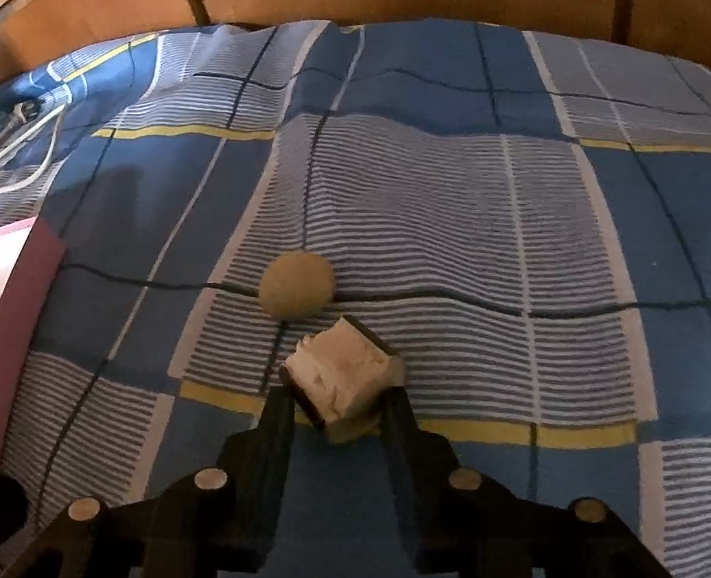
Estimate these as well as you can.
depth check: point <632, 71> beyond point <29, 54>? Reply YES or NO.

NO

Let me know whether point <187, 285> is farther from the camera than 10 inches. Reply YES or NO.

NO

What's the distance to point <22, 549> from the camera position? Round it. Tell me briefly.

Seen from the camera, point <22, 549> lies at a depth of 4 inches.

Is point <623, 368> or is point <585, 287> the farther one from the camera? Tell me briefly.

From the camera's viewpoint, the farther of point <623, 368> and point <585, 287> is point <585, 287>.

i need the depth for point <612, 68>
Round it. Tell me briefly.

The z-distance from the camera to point <612, 68> is 9 inches.

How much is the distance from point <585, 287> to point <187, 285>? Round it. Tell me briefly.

Between point <585, 287> and point <187, 285>, the distance is 7 inches.

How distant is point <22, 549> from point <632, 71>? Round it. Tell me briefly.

In the real scene, point <632, 71> and point <22, 549> are separated by 18 inches, point to point.

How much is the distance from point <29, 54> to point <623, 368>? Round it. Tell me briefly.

The distance separating point <29, 54> and point <623, 368> is roughly 25 inches.

